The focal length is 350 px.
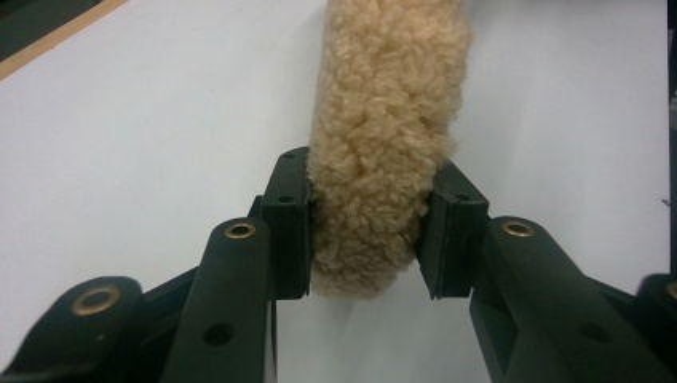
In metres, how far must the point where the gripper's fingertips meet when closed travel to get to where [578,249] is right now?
0.11

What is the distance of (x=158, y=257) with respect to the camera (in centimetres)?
17.8

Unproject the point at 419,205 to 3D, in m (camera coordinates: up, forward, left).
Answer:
(-0.004, 0.093, -0.022)

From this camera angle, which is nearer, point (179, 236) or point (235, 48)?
point (179, 236)

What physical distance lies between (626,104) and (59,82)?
1.459 feet

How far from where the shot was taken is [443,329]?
5.47 inches

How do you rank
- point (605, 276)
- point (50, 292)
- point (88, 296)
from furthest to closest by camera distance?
point (50, 292) > point (605, 276) > point (88, 296)

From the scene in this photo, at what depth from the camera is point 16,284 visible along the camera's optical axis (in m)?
0.18

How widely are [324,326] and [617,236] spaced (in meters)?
0.14

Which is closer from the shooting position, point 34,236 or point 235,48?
point 34,236

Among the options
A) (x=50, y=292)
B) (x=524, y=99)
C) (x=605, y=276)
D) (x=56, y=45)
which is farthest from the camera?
(x=56, y=45)

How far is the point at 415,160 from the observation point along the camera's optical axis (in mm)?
90

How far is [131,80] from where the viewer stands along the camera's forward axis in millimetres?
300

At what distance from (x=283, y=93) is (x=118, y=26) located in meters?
0.27

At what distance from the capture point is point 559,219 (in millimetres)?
162

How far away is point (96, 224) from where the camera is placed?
0.20 metres

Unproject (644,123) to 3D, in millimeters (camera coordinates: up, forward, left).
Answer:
(37, 190, -170)

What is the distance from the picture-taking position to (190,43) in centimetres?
32.8

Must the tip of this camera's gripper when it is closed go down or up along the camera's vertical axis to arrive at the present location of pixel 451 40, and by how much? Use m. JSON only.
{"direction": "up", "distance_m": 0.044}

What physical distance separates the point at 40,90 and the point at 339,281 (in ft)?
1.19

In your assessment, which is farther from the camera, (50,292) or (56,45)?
(56,45)

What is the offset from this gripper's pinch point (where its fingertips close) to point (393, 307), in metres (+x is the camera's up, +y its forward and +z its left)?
(-0.043, 0.035, -0.013)

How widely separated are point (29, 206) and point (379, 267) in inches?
9.29

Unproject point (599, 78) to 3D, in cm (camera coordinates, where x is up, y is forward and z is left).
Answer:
(7.1, 21.8, -16.7)

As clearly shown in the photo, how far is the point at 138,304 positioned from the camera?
0.06 m

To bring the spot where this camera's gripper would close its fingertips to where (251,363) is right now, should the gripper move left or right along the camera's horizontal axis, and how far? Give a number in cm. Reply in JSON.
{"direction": "left", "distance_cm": 2.3}

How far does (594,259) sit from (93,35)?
48.4 cm
